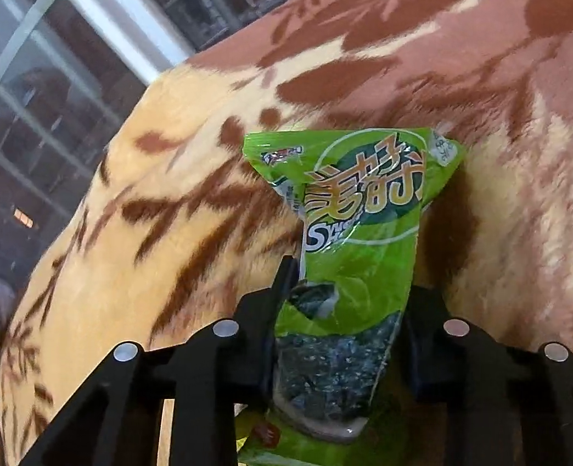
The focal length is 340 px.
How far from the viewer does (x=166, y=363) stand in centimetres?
7.9

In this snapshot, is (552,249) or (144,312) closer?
(552,249)

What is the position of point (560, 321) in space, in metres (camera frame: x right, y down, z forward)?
(0.075, 0.029, 0.071)

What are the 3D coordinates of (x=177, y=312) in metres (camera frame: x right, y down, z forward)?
(-0.056, 0.041, 0.161)

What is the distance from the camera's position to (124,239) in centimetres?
22.8

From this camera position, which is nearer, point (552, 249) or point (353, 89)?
point (552, 249)

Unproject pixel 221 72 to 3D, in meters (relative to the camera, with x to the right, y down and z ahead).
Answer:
(-0.060, -0.133, 0.262)

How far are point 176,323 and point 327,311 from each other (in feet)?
0.348

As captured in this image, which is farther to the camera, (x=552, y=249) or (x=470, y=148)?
(x=470, y=148)

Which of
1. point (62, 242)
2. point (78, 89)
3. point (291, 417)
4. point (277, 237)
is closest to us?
point (291, 417)

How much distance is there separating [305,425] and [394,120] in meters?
0.130

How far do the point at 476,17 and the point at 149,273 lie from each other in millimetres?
245

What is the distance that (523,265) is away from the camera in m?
0.086

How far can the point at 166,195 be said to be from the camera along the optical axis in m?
0.221

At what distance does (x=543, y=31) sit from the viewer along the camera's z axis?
0.368 feet

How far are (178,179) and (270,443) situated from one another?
0.614 ft

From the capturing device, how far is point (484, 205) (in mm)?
102

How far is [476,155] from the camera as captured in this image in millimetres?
113

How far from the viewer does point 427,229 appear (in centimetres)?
11.2

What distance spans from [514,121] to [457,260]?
6.5 centimetres

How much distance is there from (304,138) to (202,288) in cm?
9.1

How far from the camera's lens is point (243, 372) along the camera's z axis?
0.237 feet

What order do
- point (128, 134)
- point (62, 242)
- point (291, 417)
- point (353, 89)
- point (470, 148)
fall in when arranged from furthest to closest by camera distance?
point (62, 242), point (128, 134), point (353, 89), point (470, 148), point (291, 417)
